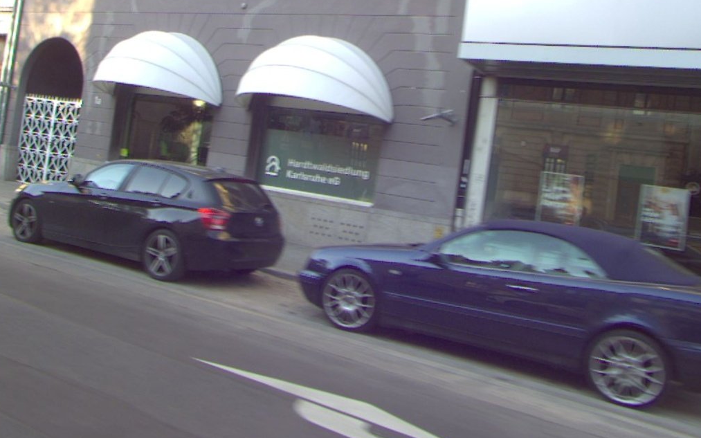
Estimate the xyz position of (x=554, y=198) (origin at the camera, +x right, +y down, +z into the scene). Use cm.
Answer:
(331, -34, 1118)

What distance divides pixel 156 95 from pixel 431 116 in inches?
269

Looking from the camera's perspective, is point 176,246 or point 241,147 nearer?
point 176,246

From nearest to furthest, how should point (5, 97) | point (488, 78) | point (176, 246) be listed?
point (176, 246), point (488, 78), point (5, 97)

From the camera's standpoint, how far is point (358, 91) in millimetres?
11630

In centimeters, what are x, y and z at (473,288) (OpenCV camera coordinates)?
(115, 62, 651)

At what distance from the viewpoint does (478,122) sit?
38.2 feet

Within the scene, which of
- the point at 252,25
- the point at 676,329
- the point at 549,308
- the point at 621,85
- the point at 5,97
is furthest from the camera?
the point at 5,97

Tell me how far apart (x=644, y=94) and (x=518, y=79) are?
1922mm

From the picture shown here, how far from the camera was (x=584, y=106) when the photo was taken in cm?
1060

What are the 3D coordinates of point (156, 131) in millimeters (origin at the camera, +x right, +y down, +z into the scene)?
(-4670, -2044, 16194)

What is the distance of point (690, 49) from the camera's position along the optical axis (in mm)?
8987

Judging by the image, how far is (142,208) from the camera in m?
8.55

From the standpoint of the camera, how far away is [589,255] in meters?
6.23

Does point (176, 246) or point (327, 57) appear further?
point (327, 57)

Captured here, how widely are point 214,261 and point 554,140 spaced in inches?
369

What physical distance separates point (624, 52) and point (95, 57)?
1190 cm

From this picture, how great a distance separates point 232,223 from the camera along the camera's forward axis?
27.0ft

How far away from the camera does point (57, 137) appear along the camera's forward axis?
16763mm

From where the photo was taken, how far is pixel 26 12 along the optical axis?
675 inches

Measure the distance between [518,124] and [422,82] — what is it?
2.05 meters

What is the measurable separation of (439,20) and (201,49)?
5267 millimetres
